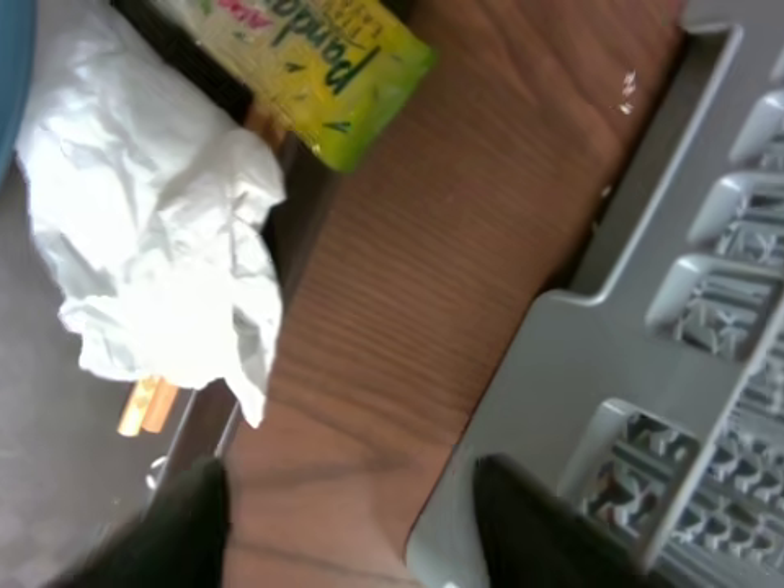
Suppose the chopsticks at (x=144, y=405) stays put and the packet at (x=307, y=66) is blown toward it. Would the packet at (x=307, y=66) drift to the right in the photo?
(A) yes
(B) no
(B)
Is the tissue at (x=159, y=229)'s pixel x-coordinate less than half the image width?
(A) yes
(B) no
(A)
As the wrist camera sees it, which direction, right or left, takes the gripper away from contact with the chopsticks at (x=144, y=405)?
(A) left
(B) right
(B)
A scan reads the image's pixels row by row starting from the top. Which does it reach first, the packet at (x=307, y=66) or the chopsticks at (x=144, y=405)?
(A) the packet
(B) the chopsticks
(A)
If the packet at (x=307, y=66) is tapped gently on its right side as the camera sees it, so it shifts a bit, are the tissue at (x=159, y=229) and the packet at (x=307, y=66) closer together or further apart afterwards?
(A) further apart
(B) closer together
(B)
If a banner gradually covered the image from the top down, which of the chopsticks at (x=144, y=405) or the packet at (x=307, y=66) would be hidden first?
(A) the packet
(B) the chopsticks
(A)
